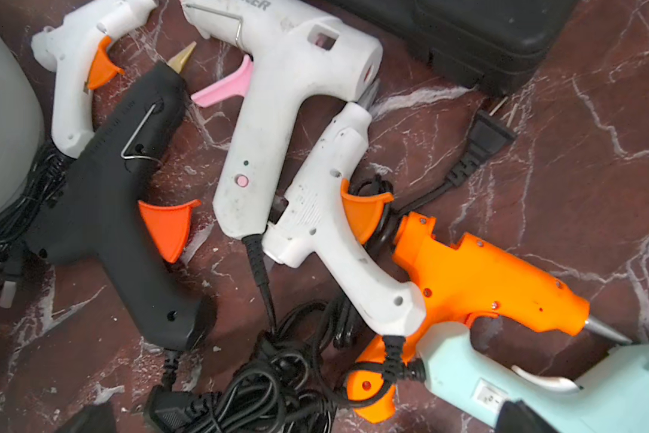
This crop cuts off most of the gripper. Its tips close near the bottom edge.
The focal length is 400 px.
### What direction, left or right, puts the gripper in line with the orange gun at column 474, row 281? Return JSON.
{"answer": "right"}

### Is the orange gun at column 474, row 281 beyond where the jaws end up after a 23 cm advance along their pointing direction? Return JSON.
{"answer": false}

